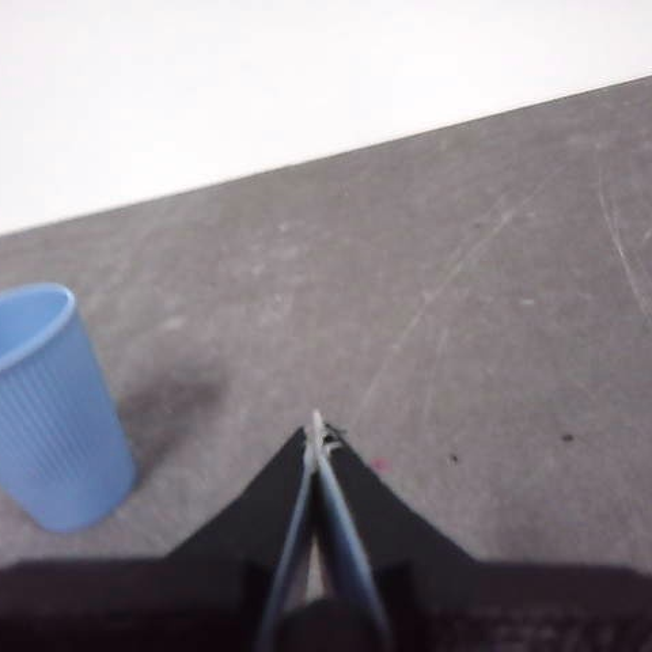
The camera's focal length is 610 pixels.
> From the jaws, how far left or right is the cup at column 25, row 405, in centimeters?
12.8 to the left
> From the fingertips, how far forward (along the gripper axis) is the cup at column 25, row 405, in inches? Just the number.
4.9
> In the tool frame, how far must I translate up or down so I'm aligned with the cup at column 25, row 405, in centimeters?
5.9 down
